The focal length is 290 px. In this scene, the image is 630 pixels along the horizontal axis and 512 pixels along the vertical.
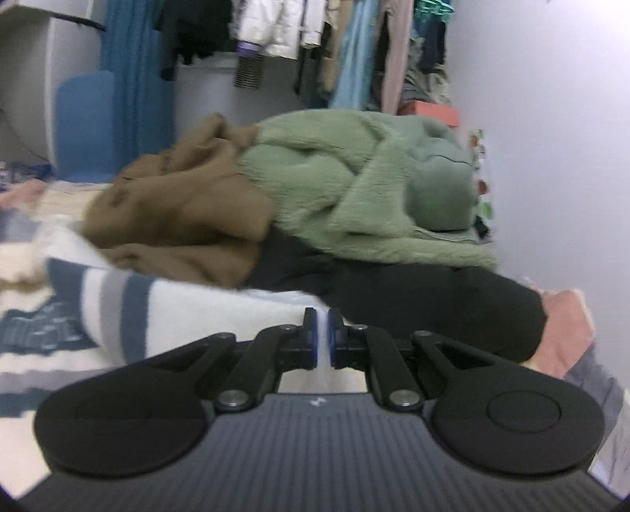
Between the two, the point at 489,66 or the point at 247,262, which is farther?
the point at 489,66

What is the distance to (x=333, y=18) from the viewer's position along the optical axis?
111.6cm

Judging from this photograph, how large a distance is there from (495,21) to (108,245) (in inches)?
92.50

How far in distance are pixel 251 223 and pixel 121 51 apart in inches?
87.97

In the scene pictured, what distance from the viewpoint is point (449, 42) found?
1.739 metres

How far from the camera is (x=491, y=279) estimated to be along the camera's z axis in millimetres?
362

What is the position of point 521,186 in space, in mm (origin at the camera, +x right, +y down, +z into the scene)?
(1205, -337, 1424)

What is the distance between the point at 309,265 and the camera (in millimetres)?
434

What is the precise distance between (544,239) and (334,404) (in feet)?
5.843

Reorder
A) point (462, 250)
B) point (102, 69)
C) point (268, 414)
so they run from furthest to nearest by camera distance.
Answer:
point (102, 69) → point (462, 250) → point (268, 414)

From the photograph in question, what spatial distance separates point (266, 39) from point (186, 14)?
391mm

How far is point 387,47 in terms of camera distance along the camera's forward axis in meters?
1.362

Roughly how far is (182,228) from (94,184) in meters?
0.584

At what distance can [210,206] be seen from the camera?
387 millimetres

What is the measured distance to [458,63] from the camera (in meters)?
1.711

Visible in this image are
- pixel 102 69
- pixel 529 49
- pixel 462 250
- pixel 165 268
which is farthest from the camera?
pixel 102 69

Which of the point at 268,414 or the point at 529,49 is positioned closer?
the point at 268,414

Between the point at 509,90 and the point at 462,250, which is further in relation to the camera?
the point at 509,90

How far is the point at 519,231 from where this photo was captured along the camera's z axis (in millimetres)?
1463

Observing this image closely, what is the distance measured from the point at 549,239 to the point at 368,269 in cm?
148.5

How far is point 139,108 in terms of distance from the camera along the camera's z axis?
169.9cm

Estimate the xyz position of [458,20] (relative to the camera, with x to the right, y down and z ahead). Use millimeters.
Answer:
(1076, -1739, 1588)

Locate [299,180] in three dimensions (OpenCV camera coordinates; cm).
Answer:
(-3.3, -10.2, 47.2)
